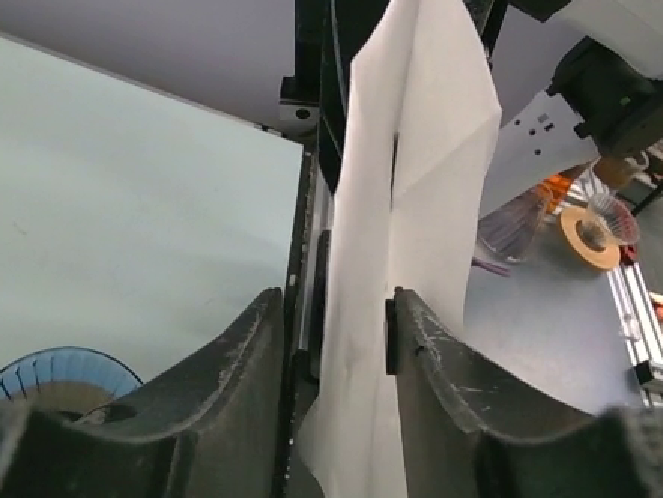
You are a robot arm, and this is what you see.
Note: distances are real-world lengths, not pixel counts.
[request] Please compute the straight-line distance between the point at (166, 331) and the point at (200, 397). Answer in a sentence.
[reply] They're about 20.6in apart.
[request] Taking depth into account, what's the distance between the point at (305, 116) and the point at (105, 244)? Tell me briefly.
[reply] Around 16.9in, point to point.
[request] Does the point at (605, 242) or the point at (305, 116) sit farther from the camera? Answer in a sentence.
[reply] The point at (605, 242) sits farther back.
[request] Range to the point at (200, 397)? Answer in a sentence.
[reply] I'd say 3.2in.
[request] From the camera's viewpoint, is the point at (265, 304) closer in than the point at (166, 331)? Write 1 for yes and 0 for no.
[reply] 1
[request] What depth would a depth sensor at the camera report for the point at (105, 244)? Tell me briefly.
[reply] Looks like 23.9in.
